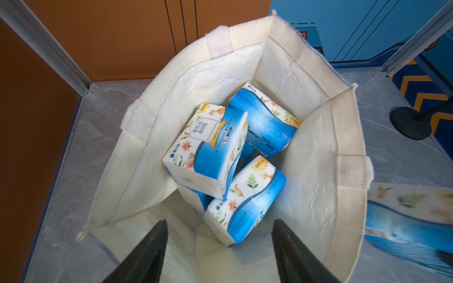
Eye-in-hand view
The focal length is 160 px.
### Moving forward 52mm along where it's aimed, does the hand stay short of the tissue pack located at column 200, row 159? Reply YES or NO.
YES

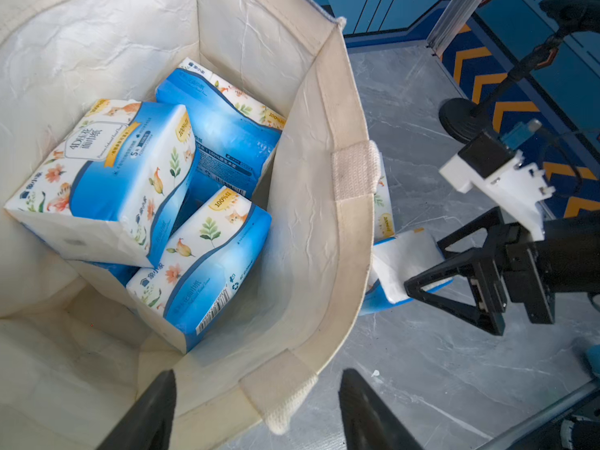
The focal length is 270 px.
### Moving forward 80mm along where it's aimed, does the hand stay short of the tissue pack located at column 99, row 200? Reply YES or NO.
YES

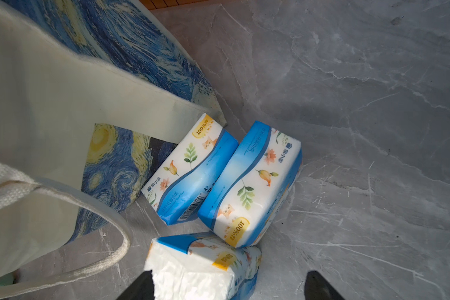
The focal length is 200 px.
### Moving forward 55mm along where it's aimed, does the hand stay short of the bag handle located at column 1, row 184? Reply YES or NO.
NO

